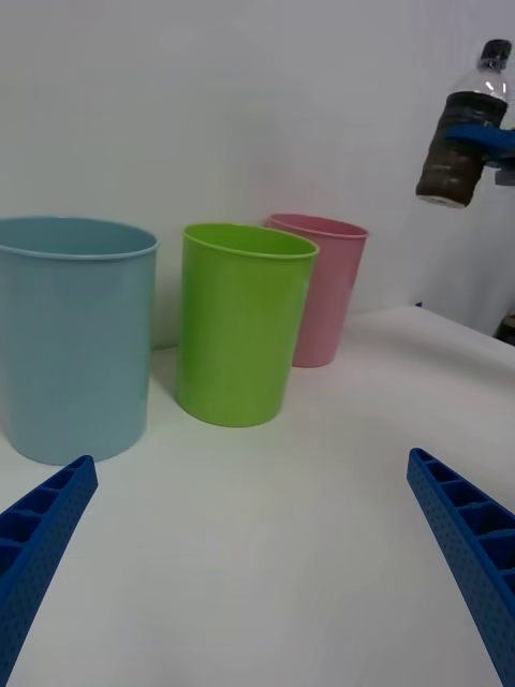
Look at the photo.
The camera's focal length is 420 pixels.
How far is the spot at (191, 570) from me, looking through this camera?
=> About 33.2 cm
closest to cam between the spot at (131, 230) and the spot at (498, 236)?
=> The spot at (131, 230)
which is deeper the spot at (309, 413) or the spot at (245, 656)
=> The spot at (309, 413)
